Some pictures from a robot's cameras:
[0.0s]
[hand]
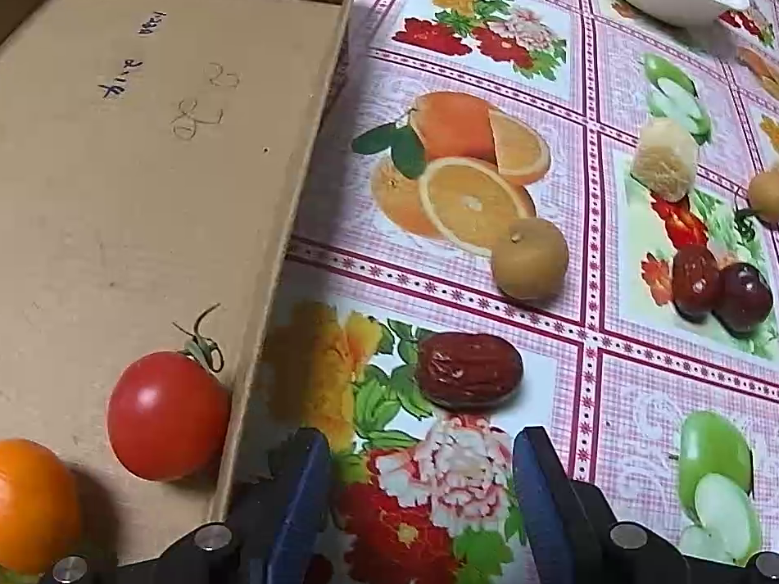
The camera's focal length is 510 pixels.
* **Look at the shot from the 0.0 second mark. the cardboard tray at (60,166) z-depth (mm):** 153
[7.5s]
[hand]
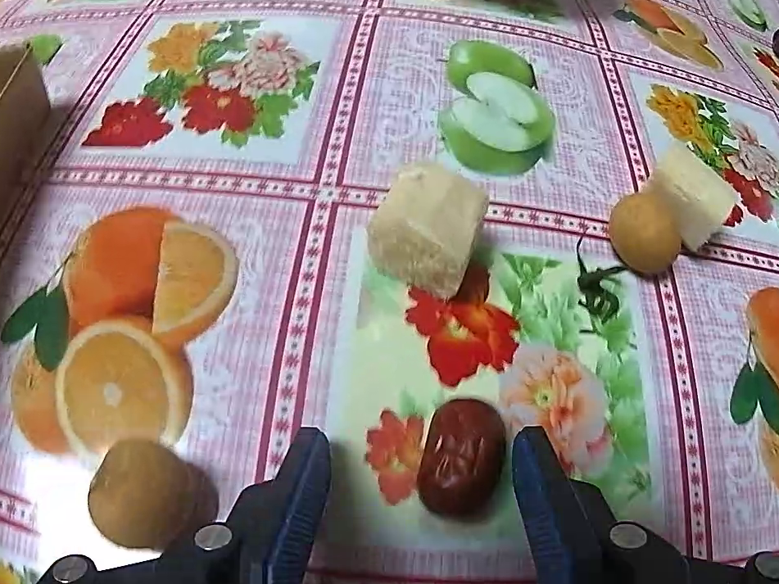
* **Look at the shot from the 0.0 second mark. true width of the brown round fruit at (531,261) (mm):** 26
